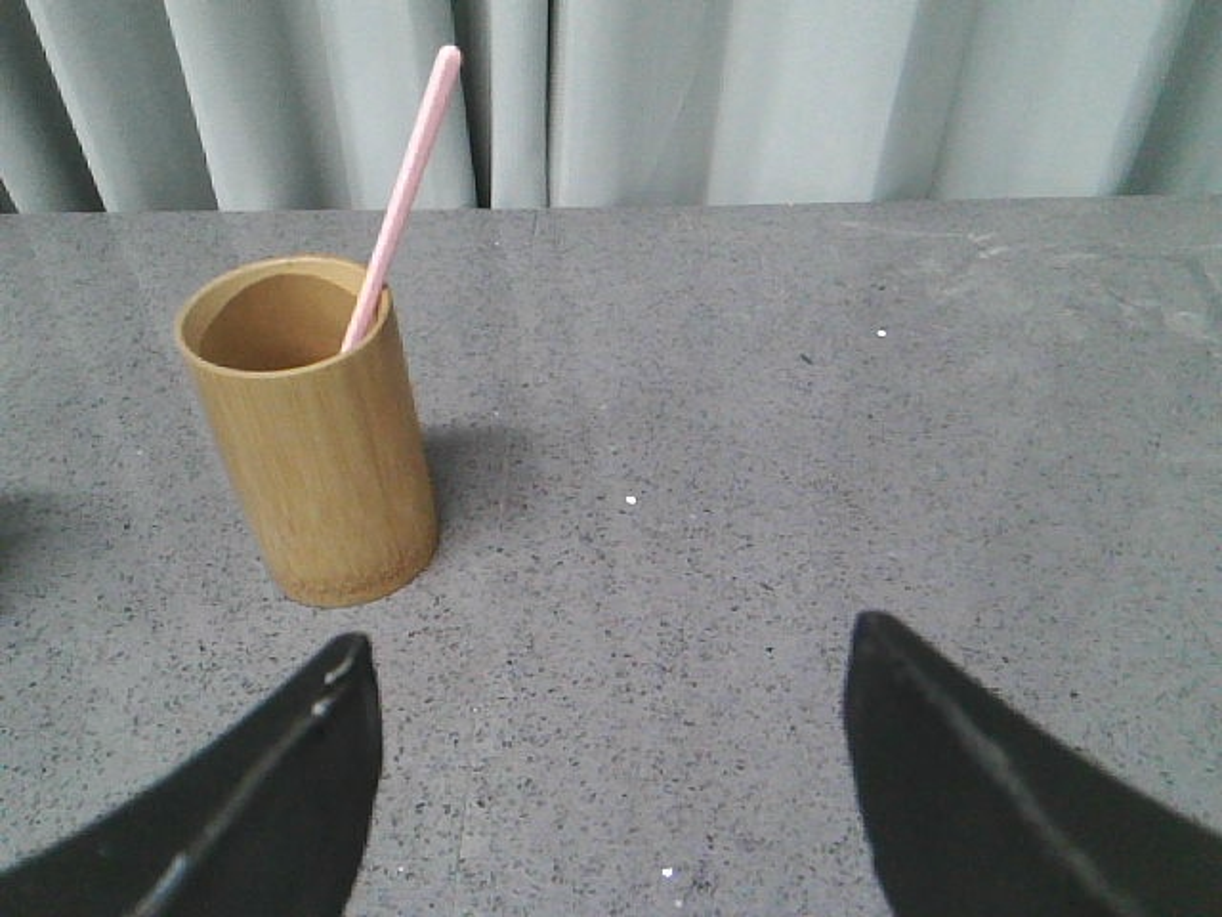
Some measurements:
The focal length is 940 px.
**Quick check: width of the bamboo cylinder at (x=316, y=428)?
(A) 74 mm (B) 42 mm (C) 24 mm (D) 13 mm**
A

**What's the physical length of the bamboo cylinder at (x=316, y=428)?
(A) 42 mm (B) 278 mm (C) 148 mm (D) 79 mm**
C

**Find the depth of the bamboo cylinder at (x=316, y=428).
(A) 87 mm (B) 44 mm (C) 341 mm (D) 172 mm**
C

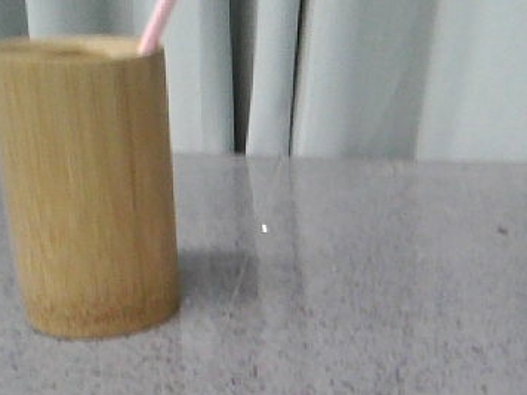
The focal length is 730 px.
**Find the depth of the bamboo cylinder at (x=77, y=102).
(A) 302 mm (B) 186 mm**
A

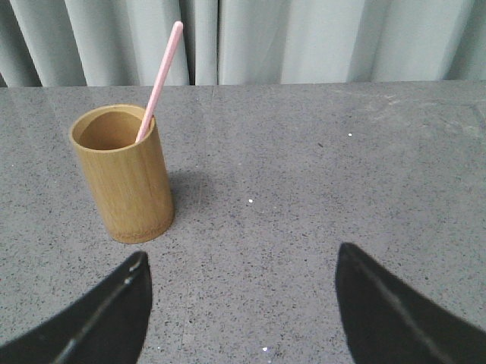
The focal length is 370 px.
**Find the depth of the bamboo cylinder at (x=125, y=174).
(A) 204 mm (B) 343 mm**
B

